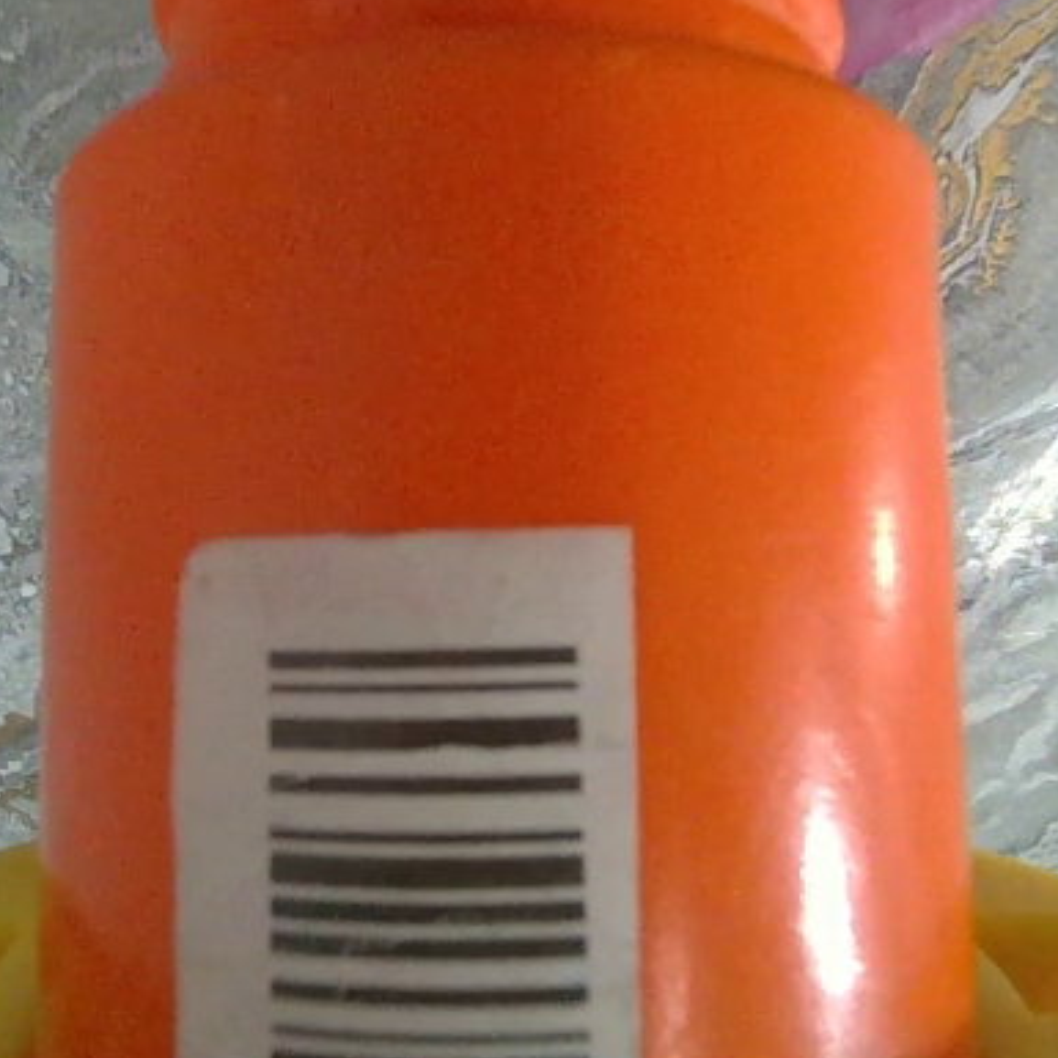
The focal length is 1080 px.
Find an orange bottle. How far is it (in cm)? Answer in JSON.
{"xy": [498, 353], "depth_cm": 5.6}
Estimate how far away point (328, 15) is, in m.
0.063
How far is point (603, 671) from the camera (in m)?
0.055
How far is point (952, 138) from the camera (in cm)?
10.2
